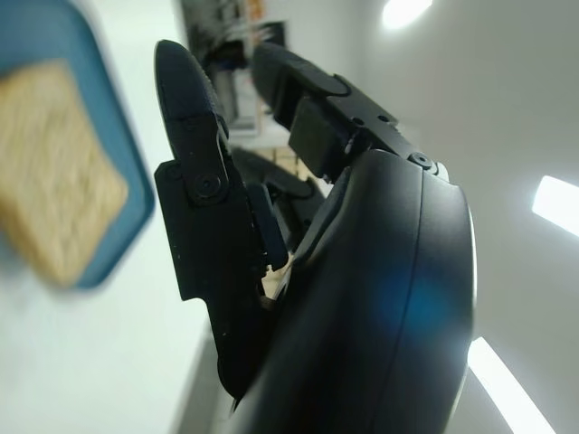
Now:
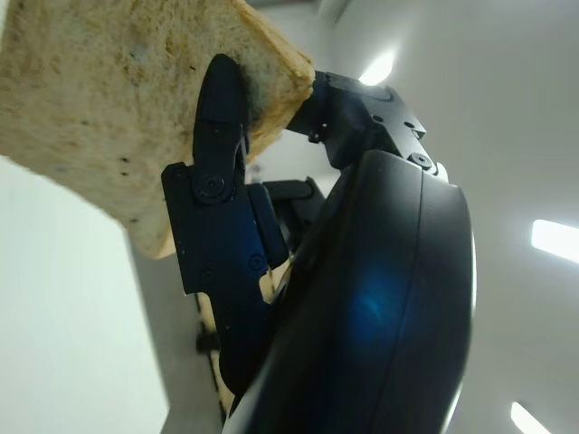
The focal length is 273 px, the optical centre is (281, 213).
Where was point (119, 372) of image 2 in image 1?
hidden
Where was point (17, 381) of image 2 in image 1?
[160, 240]
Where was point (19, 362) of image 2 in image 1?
[160, 227]
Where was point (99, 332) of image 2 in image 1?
hidden
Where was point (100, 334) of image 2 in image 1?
hidden
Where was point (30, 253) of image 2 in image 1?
[162, 148]
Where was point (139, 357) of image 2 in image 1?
hidden
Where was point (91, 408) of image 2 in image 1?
hidden
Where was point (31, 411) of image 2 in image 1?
[165, 265]
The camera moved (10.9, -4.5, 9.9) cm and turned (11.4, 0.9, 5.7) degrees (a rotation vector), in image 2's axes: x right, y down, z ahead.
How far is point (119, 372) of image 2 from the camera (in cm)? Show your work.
In image 1: hidden, so can't triangulate
Estimated depth ≈ 47.1 cm
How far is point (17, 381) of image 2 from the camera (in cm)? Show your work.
In image 1: (160, 240)
Lens distortion: too large to triangulate
Estimated depth ≈ 28.1 cm
